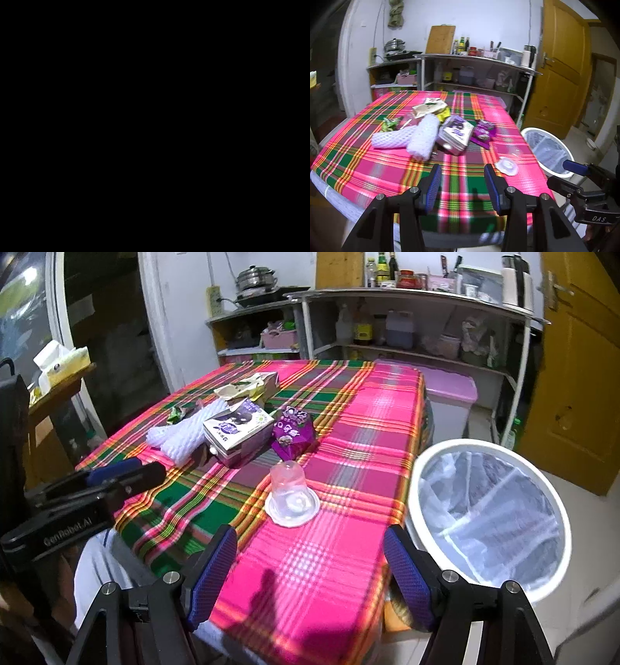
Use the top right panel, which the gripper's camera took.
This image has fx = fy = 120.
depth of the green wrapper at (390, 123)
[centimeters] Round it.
That's 23 cm.
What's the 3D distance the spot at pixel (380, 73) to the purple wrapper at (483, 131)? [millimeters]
Around 1498 mm.
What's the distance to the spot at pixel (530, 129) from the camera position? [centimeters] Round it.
It's roughly 41 cm from the lens.
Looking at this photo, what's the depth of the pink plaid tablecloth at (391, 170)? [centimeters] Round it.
Roughly 18 cm.
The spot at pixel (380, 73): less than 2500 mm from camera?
Yes.
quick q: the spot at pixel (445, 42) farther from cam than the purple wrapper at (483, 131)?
Yes.
